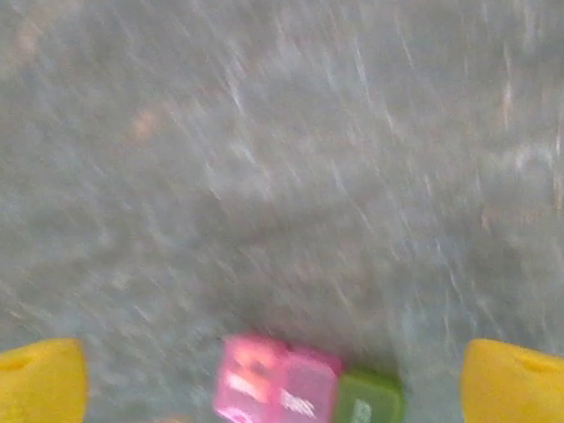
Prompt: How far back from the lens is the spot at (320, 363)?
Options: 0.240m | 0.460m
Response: 0.240m

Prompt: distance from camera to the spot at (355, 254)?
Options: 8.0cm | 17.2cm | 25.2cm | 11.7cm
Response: 25.2cm

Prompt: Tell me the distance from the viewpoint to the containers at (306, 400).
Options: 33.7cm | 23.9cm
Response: 23.9cm

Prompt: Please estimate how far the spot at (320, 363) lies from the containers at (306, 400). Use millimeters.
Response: 18mm.

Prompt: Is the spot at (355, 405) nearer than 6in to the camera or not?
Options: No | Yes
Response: No

